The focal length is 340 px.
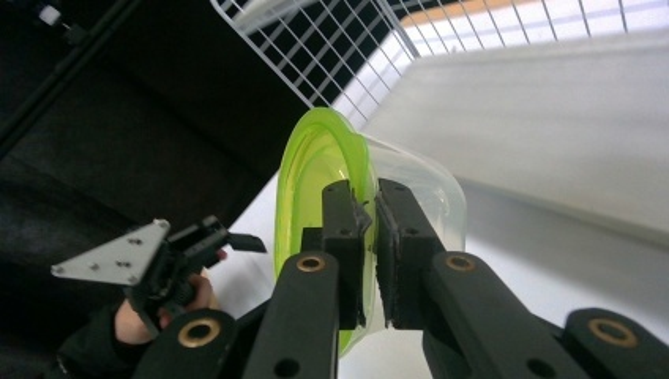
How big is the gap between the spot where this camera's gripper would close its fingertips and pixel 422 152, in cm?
23.4

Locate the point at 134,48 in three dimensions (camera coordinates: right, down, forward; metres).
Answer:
(-0.613, -0.434, 1.049)

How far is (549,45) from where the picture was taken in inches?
11.78

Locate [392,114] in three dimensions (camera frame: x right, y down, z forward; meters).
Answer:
(0.069, -0.088, 0.405)

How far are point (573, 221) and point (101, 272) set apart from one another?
1.194 ft

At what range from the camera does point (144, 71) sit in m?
1.085

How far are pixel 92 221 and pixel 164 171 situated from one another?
0.866 feet

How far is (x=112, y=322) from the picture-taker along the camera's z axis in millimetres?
367

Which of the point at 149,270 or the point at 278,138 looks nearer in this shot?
the point at 149,270

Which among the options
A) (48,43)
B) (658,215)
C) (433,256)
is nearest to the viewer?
(433,256)

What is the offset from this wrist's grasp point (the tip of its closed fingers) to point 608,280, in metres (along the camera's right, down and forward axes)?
(0.143, 0.044, 0.076)

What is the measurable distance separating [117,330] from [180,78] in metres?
0.977

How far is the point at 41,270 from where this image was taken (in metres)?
1.023

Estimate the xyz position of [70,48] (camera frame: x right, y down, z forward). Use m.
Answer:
(-0.730, -0.390, 0.943)

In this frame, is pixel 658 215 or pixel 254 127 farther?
pixel 254 127

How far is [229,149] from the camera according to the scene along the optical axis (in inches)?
50.68

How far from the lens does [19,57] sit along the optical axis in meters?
0.906

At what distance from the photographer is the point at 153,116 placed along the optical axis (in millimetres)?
1132

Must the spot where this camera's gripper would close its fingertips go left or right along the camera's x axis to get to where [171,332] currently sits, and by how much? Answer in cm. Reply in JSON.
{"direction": "left", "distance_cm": 3.6}

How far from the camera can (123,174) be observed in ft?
3.626

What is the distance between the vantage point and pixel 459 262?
7.1 cm

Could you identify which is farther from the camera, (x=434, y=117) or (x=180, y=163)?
(x=180, y=163)

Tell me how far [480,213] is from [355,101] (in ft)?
0.971

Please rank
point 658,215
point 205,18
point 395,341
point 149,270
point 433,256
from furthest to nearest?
1. point 205,18
2. point 149,270
3. point 395,341
4. point 658,215
5. point 433,256

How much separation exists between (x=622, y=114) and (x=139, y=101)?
4.009ft

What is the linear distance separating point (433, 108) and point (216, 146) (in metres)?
1.051

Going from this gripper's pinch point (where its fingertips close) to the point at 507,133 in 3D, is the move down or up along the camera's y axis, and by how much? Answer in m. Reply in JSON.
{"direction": "up", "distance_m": 0.051}
